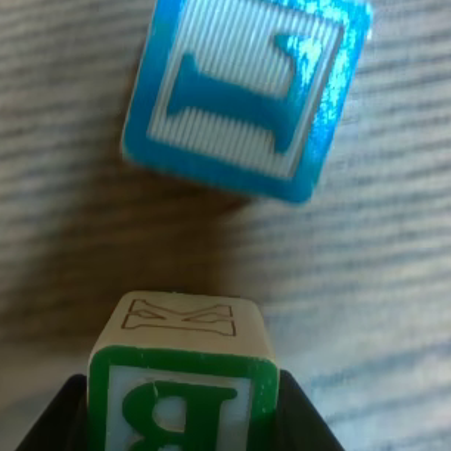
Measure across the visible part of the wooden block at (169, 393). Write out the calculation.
True size: about 3.0 cm
Edge pixels: (88, 392), (275, 395)
Size in pixels = sqrt((275 - 88)^2 + (395 - 392)^2) = 187 px
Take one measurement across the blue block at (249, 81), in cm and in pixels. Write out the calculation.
True size: about 2.8 cm
Edge pixels: (144, 52), (340, 106)
Size in pixels = sqrt((340 - 144)^2 + (106 - 52)^2) = 203 px
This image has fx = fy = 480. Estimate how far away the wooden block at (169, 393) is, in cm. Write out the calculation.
Distance = focal length * true size / size in pixels = 480 * 3.0 / 187 = 7.7 cm
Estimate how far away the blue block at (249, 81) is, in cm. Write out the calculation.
Distance = focal length * true size / size in pixels = 480 * 2.8 / 203 = 6.6 cm
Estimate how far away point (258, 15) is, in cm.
6.5
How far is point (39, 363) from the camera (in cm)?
11.1
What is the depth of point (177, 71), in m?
0.067
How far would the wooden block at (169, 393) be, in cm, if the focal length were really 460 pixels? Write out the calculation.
Distance = focal length * true size / size in pixels = 460 * 3.0 / 187 = 7.4 cm
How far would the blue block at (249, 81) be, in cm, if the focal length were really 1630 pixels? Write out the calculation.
Distance = focal length * true size / size in pixels = 1630 * 2.8 / 203 = 22.5 cm
